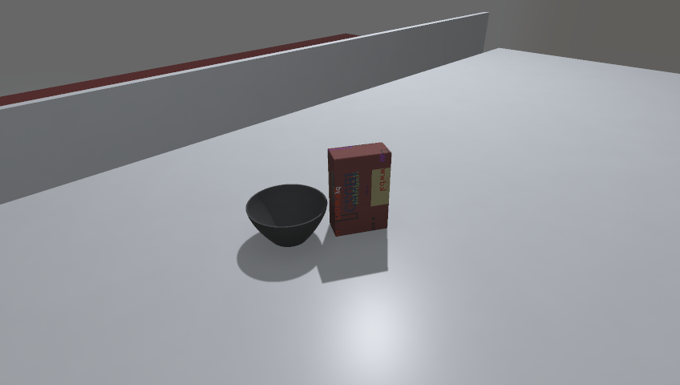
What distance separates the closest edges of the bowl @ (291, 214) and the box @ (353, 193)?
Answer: 6 mm.
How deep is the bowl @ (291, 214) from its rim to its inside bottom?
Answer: 49 mm.
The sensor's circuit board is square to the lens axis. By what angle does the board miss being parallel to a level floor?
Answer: 59°.
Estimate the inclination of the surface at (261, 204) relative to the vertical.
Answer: 24°.
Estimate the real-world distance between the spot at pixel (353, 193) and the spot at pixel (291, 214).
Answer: 107 mm.
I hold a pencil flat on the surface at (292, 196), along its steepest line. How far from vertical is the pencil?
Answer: 25°.
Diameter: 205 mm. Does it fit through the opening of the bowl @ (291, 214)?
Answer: No.
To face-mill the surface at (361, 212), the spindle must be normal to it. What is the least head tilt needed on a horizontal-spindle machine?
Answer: 0°.
